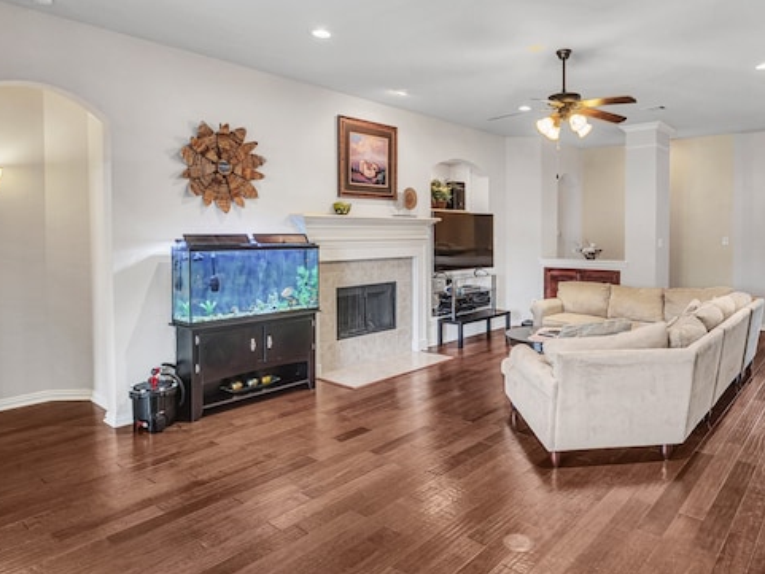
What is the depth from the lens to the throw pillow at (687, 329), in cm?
357.4
